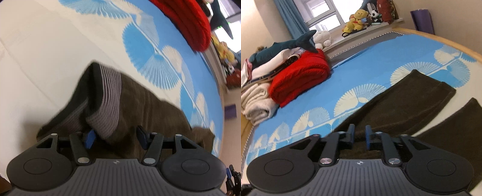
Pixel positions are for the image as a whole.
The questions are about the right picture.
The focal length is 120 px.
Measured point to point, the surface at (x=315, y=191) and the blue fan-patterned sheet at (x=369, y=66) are 765 mm apart.
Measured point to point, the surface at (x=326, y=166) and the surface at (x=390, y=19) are 1464 mm apart.
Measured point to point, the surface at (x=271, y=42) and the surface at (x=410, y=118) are 1578 mm apart.
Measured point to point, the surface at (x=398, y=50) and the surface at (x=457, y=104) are 601 mm apart.
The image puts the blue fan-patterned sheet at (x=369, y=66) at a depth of 752 mm.
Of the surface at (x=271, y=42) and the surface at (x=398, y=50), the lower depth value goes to the surface at (x=398, y=50).
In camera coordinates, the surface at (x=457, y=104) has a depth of 306 mm.
